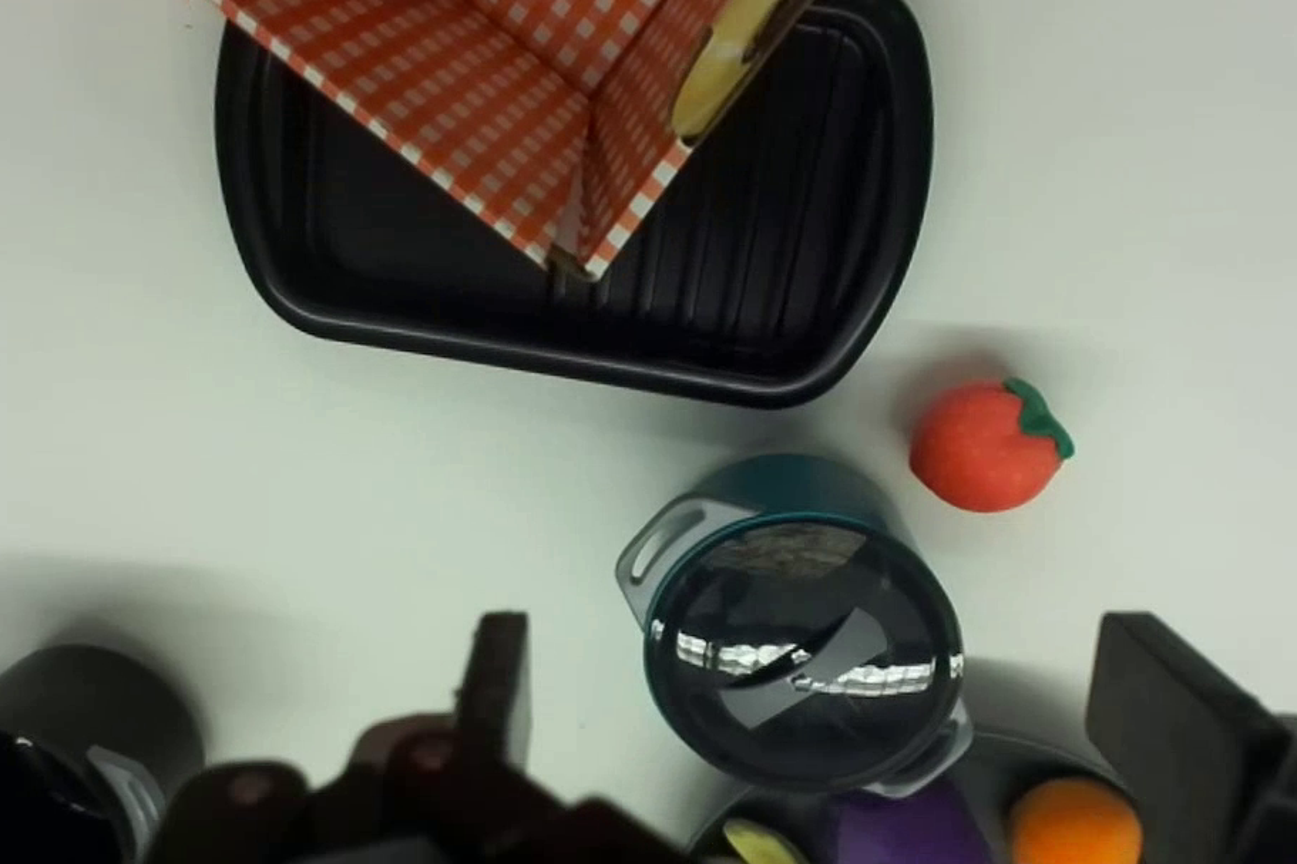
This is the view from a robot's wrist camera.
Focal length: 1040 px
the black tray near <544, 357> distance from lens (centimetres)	40.8
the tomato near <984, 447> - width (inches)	2.0
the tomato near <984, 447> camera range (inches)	15.2
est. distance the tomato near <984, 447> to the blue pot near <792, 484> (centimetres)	7.1
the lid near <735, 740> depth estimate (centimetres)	39.0
